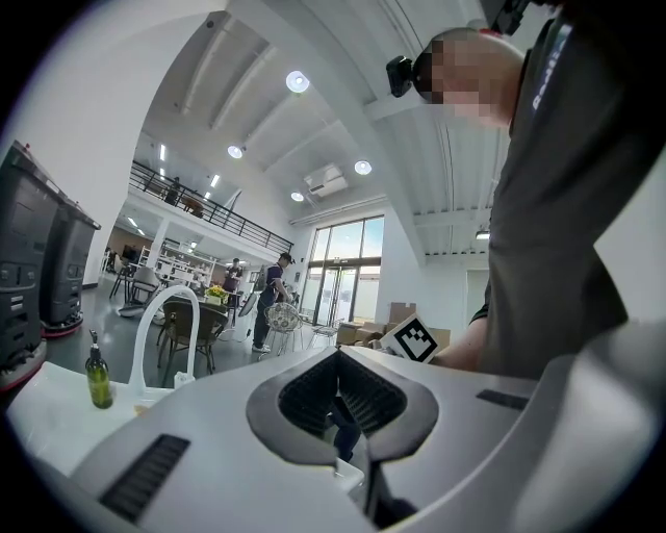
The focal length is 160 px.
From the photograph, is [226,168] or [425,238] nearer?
[425,238]

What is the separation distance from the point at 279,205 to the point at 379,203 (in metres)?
4.397

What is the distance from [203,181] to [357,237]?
7.224 metres

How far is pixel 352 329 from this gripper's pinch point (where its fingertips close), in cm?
378.9

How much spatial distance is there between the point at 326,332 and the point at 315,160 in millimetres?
5338

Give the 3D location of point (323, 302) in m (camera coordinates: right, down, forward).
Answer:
(-0.440, 1.331, 5.786)

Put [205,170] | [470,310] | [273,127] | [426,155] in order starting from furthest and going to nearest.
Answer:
[205,170]
[273,127]
[470,310]
[426,155]

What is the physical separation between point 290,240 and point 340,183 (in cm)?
347.9

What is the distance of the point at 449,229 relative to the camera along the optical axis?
2.588m

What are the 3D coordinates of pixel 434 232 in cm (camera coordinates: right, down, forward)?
(200.5, -69.3, 282.6)

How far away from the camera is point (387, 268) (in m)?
4.501

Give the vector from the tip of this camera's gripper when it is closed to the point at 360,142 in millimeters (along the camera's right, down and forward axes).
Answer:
(229, -1209, 1109)

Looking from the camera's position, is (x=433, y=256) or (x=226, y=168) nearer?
(x=433, y=256)

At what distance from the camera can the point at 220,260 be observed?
5873 millimetres

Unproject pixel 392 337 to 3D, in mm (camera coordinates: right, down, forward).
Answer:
(77, 94, 192)

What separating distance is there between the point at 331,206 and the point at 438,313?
5156 millimetres

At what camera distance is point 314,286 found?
616.2 centimetres

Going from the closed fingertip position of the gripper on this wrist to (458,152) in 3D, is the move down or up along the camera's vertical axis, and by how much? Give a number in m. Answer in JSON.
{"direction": "up", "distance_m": 1.281}

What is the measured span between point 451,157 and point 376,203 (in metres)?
3.982

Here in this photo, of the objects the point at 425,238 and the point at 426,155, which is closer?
the point at 426,155

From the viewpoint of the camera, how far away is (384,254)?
4686 millimetres

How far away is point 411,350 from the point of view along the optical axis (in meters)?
0.181

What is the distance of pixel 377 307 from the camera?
4.313 m

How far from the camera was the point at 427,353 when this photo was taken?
0.589ft

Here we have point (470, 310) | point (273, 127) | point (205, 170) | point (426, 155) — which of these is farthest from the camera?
point (205, 170)

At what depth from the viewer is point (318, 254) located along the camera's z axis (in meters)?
6.490

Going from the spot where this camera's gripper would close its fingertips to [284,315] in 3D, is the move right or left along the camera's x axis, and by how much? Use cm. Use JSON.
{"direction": "left", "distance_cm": 61.9}
